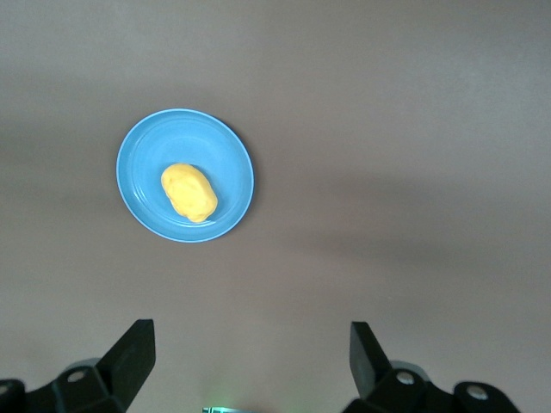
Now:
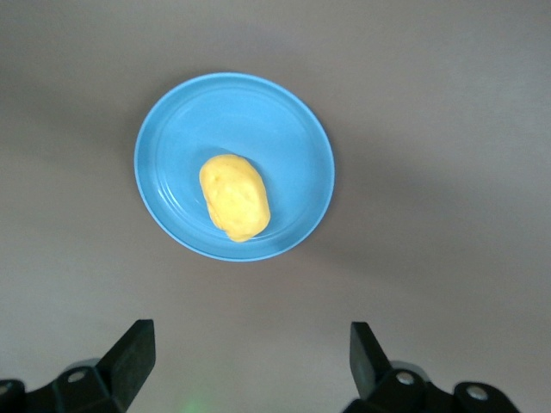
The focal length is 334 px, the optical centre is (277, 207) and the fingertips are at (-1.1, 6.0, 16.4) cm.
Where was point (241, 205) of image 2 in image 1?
[190, 193]
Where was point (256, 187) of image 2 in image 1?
[198, 180]
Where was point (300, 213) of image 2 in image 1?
[239, 195]
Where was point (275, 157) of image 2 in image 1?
[210, 160]
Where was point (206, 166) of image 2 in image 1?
[163, 173]
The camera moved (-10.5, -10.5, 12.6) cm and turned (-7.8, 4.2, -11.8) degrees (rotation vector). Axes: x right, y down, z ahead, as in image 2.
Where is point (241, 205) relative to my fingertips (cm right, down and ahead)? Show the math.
In image 1: (190, 193)
Lens distortion: small
Without the rotation = (190, 193) rotated by (7.8, -4.2, 11.8) degrees = (171, 125)
Parallax in y = 125 - 205 = -80 px
Pixels from centre = 125 - 207 = -82 px
Depth = (focal length * move down - pixels from centre * move ahead) / parallax = (334 * (-10.5) - (-82) * 12.6) / (-80) = (-3507 - (-1033.2)) / (-80) = -2473.8 / (-80) = 30.9 cm
Right of the camera = (x - centre x) * depth / focal length = (241 - 277) * 30.9 / 334 = -3.3 cm
Down from the camera = (y - centre y) * depth / focal length = (205 - 207) * 30.9 / 334 = -0.2 cm
From the fingertips = (right, down, depth) - fingertips = (-3.3, -0.2, 30.9) - (-1.1, 6.0, 16.4) = (-2.2, -6.2, 14.5) cm
Between the fingers? no
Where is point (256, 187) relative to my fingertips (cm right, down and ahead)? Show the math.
In image 1: (198, 180)
Lens distortion: small
Without the rotation = (198, 180) rotated by (7.8, -4.2, 11.8) degrees = (182, 114)
Parallax in x = 182 - 256 = -74 px
Pixels from centre = 182 - 277 = -95 px
Depth = (focal length * move right - pixels from centre * move ahead) / parallax = (334 * (-10.5) - (-95) * 12.6) / (-74) = (-3507 - (-1197)) / (-74) = -2310 / (-74) = 31.2 cm
Right of the camera = (x - centre x) * depth / focal length = (256 - 277) * 31.2 / 334 = -2.0 cm
Down from the camera = (y - centre y) * depth / focal length = (187 - 207) * 31.2 / 334 = -1.9 cm
From the fingertips = (right, down, depth) - fingertips = (-2.0, -1.9, 31.2) - (-1.1, 6.0, 16.4) = (-0.9, -7.9, 14.8) cm
Between the fingers? no
